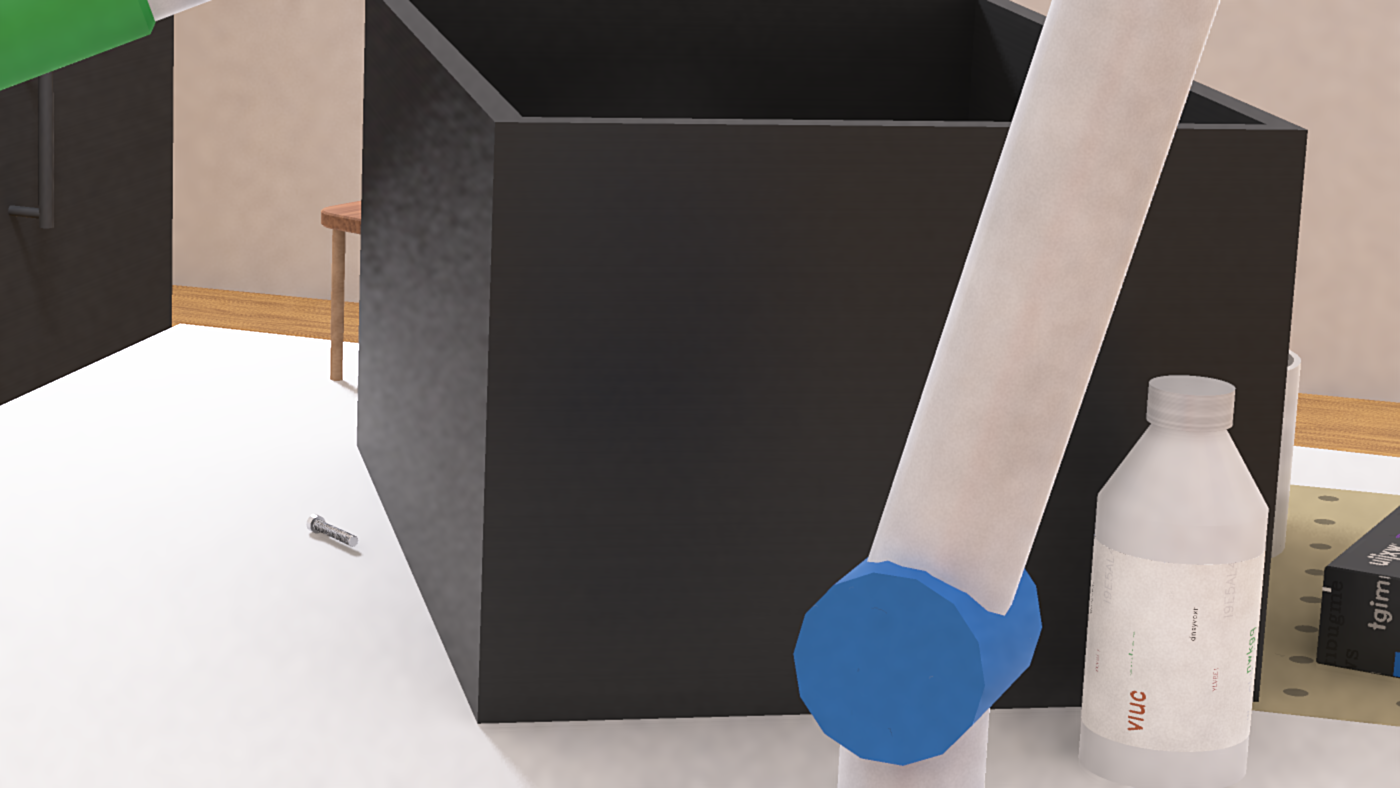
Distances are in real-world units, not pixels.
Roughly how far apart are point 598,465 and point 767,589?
0.263 feet

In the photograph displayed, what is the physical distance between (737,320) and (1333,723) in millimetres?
276

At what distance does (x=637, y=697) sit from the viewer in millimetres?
1232

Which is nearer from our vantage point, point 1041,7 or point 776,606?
point 776,606

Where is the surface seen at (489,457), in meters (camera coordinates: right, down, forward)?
(-0.075, 0.023, 1.199)

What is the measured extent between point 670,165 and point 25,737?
0.996ft

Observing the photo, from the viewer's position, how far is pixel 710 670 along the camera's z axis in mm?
1236

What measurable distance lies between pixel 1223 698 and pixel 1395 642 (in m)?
0.163

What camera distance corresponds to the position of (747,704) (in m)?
1.242

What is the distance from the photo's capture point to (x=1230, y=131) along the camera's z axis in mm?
1227

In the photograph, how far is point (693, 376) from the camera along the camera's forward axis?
1.207 metres

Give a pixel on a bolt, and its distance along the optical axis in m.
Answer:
(330, 530), 1.441 m

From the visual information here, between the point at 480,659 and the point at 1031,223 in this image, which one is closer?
the point at 1031,223

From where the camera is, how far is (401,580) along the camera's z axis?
1392 millimetres

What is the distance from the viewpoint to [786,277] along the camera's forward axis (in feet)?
3.956

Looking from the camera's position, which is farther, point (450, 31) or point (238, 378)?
point (238, 378)

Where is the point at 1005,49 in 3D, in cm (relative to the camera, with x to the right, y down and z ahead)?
(14.1, -15.9, 155.5)

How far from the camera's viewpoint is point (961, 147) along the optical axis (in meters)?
1.208
